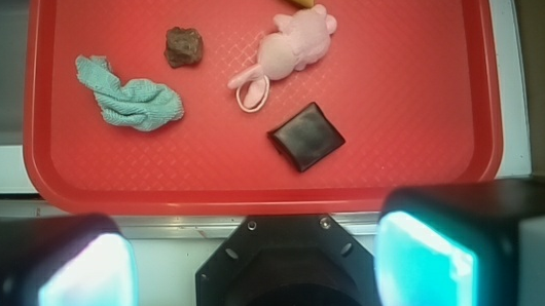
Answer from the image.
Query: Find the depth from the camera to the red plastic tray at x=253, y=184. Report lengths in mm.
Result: 287 mm
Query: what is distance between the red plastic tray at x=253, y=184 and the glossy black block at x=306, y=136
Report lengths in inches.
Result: 2.4 in
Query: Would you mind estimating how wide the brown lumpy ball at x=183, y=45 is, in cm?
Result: 2.9 cm
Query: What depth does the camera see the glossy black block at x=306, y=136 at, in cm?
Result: 27.1 cm
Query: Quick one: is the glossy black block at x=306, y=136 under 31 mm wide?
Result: No
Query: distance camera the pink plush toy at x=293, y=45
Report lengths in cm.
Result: 25.9 cm
